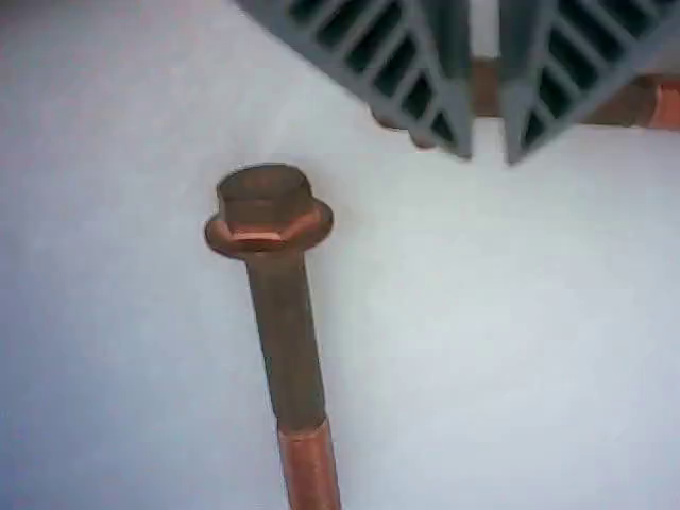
Input: How far is the point at 675,312 from where the picture was taken?
A: 14.7cm
B: 3.2cm
C: 6.9cm
Output: A
Input: How far away from the viewer does the point at 647,369 sit?
A: 14.6cm
B: 7.5cm
Output: A
Input: Find the depth of the point at 628,301.
A: 15.1cm
B: 32.7cm
Output: A
